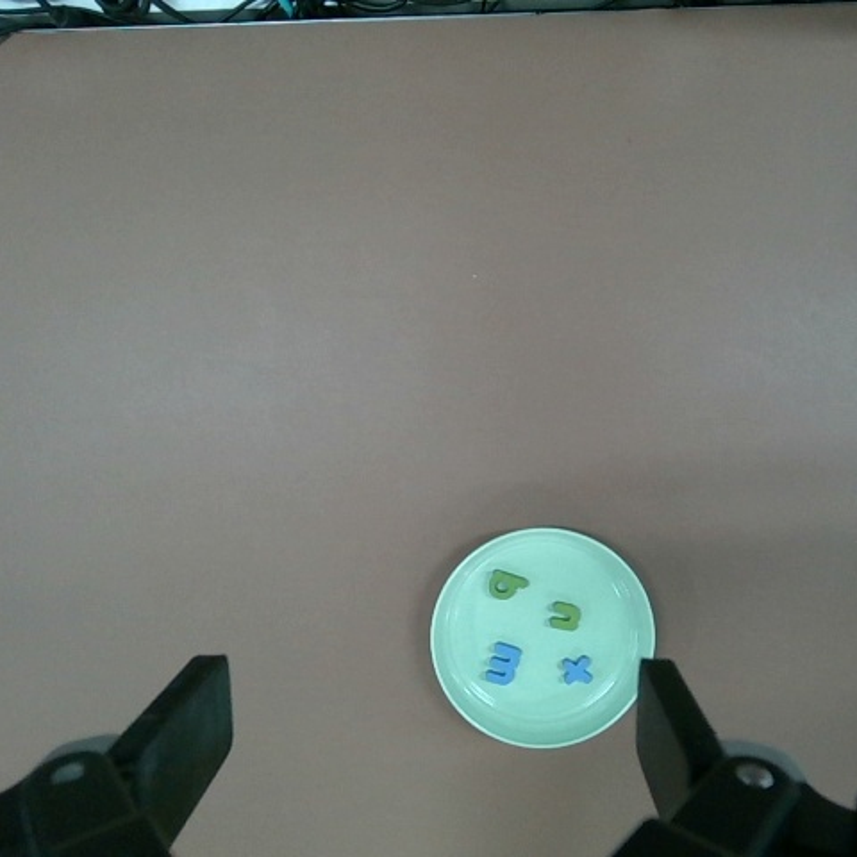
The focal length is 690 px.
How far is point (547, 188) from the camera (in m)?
0.631
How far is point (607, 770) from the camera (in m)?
0.647
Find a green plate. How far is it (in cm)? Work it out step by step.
Position in the image: (540, 620)
Edges: (499, 737), (583, 536)
Size in pixels = √((583 - 499)² + (737 - 536)²) = 218 px
True size ≈ 19.8 cm
Distance = focal length · true size / size in pixels = 690 · 19.8 / 218 = 62.7 cm
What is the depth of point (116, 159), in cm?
62.3
